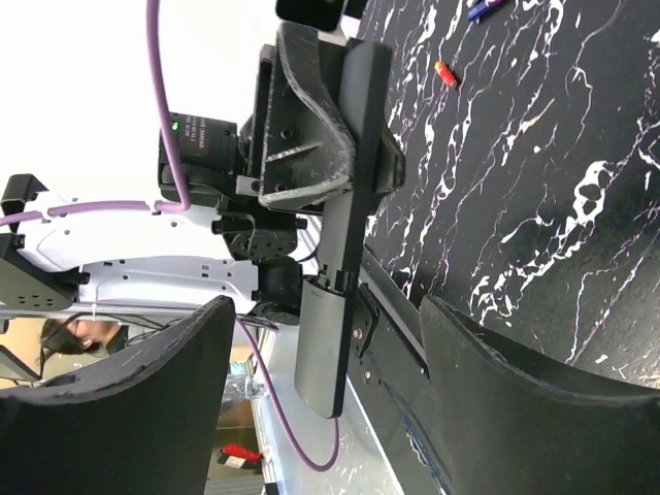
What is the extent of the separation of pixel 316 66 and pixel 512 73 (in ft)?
0.749

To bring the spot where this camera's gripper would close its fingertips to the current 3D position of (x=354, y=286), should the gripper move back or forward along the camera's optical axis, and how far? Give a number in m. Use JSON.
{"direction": "forward", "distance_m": 0.022}

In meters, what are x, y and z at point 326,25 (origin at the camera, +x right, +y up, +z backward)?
(-0.005, 0.141, -0.249)

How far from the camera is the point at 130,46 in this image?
66.9cm

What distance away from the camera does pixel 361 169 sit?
6.40 inches

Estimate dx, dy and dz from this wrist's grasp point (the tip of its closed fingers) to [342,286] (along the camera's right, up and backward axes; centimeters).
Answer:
(0.6, 0.5, -2.2)

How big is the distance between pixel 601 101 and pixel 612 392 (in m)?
0.283

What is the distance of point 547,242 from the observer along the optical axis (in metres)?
0.302

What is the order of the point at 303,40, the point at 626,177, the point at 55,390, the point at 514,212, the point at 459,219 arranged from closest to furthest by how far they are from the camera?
the point at 55,390 → the point at 303,40 → the point at 626,177 → the point at 514,212 → the point at 459,219

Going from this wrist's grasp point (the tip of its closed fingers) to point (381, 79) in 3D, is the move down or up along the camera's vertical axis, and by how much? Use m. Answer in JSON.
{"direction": "up", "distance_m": 0.088}

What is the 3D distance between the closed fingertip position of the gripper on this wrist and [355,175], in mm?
53

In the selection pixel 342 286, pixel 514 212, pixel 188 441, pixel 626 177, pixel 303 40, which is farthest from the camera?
pixel 514 212

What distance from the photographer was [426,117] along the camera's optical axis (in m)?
0.468

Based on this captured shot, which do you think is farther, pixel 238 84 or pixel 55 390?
pixel 238 84

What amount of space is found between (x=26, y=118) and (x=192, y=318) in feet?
2.609

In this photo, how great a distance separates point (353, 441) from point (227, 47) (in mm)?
641

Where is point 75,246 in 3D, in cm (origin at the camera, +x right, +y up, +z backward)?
(-22.9, 0.4, -35.5)

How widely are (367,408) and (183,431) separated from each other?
1.470ft

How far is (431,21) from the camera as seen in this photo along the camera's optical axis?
18.87 inches

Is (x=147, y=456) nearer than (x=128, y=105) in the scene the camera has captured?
Yes

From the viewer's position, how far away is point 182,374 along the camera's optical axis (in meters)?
0.092

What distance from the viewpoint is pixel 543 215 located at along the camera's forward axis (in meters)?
0.307

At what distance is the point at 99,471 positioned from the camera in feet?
0.208

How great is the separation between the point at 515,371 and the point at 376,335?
1.450 ft

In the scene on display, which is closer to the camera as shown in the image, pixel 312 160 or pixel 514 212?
pixel 312 160

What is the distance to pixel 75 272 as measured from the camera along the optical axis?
0.411 meters

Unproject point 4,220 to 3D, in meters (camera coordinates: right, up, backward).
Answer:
(-0.286, 0.028, -0.346)
